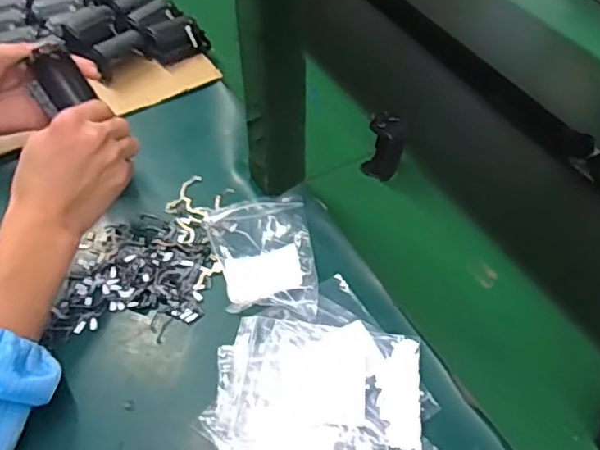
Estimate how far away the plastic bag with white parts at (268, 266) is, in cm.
53.4
